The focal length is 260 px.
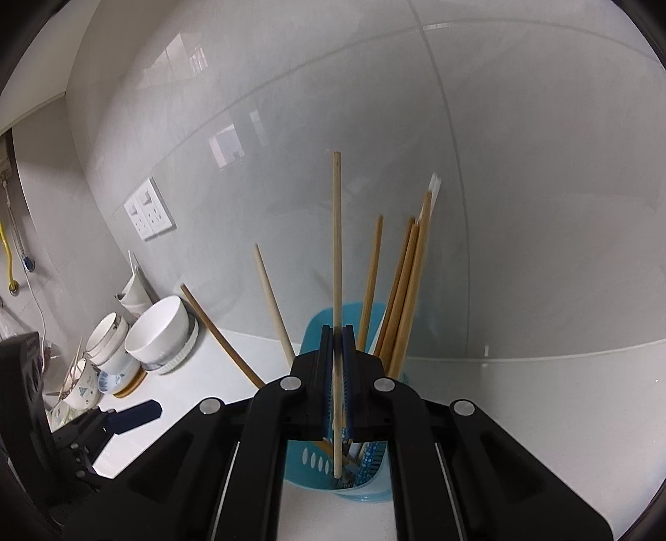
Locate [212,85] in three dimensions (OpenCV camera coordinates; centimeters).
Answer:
(-12.1, -17.7, 17.6)

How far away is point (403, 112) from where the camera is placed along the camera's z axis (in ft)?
0.486

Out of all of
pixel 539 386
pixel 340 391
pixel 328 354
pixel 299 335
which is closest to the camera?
pixel 328 354

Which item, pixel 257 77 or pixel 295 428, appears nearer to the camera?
pixel 295 428

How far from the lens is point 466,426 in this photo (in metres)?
0.057

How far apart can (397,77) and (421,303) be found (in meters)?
0.203

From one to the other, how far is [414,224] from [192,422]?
0.147m

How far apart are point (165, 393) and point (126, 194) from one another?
1.272 feet

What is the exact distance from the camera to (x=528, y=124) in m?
0.115

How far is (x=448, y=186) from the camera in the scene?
16.9cm

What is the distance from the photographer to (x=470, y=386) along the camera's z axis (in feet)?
0.801

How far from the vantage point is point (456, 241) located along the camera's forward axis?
0.193 metres

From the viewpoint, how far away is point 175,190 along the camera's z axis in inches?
11.20

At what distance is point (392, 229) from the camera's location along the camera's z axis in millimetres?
210

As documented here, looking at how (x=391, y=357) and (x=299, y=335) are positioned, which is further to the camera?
(x=299, y=335)

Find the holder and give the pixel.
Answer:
(316, 329)

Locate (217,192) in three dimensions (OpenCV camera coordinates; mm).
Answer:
(-138, -89, 259)

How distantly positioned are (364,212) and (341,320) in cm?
11.5
